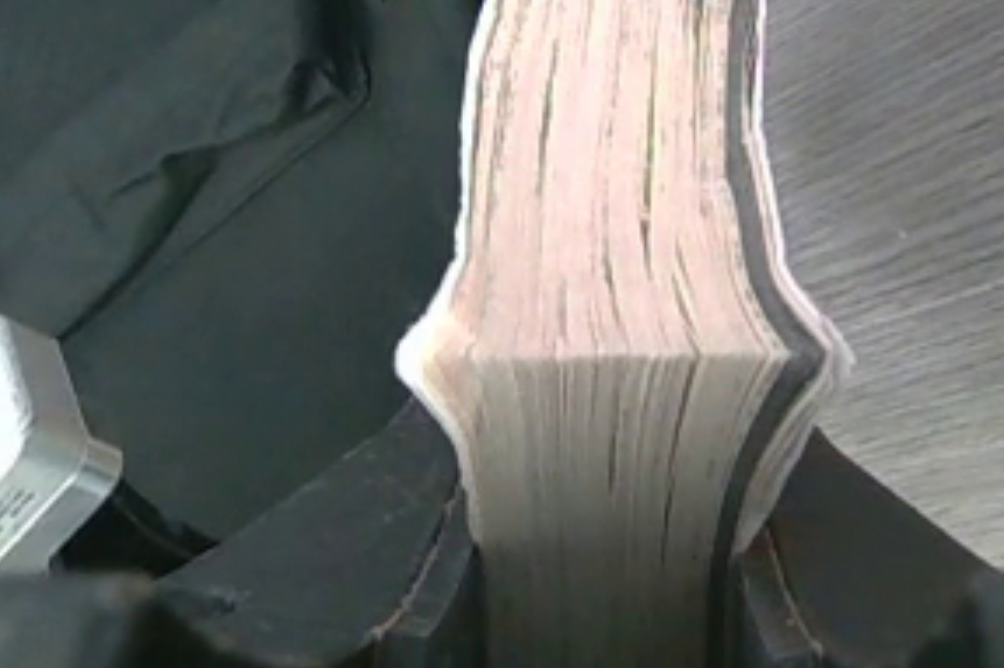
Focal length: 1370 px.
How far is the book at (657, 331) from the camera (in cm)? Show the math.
Physical size ≈ 2.7 cm
Edge pixels: (441, 287), (842, 370)
Size in pixels = √((842 - 441)² + (370 - 287)²) = 409 px
Depth = focal length · physical size / size in pixels = 1370 · 2.7 / 409 = 9.0 cm
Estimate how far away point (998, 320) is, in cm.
31.5
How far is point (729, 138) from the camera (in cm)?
9.8
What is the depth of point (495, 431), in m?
0.088
